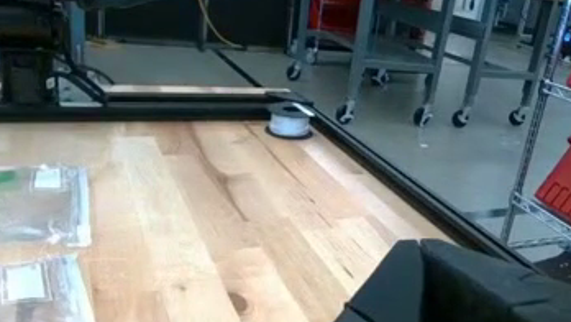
front-most of the surface at (461,170), the surface at (182,0) ... the surface at (461,170)
farther one between the surface at (31,38) and the surface at (483,28) ... the surface at (483,28)
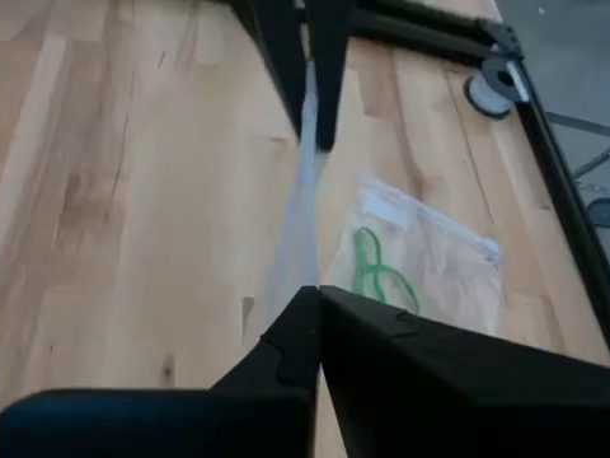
front-most of the surface at (545,162), the surface at (592,76) ... the surface at (545,162)
farther one between the surface at (6,299) and the surface at (587,56) ... the surface at (587,56)
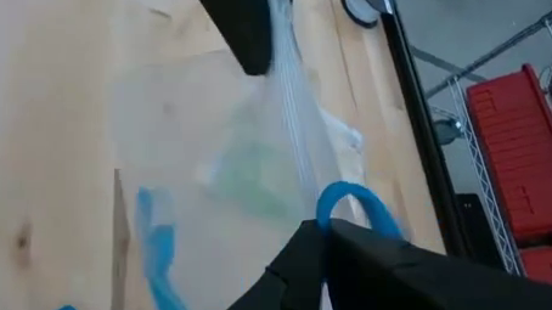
front-most of the surface at (200,208), the surface at (511,93) ... the surface at (200,208)
farther one between the surface at (482,37) and the surface at (123,253) ... the surface at (482,37)
